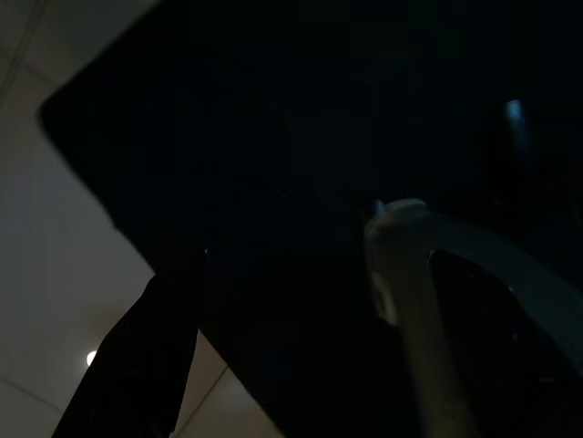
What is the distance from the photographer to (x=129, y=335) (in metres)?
0.07

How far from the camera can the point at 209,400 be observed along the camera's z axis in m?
0.88

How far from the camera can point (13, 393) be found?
99.3cm

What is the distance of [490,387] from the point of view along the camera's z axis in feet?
0.24

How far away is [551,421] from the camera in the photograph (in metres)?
0.06

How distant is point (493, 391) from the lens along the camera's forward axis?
7.4cm

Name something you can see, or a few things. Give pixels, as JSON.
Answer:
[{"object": "black mat", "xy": [272, 137]}]

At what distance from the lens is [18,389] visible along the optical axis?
0.99 meters
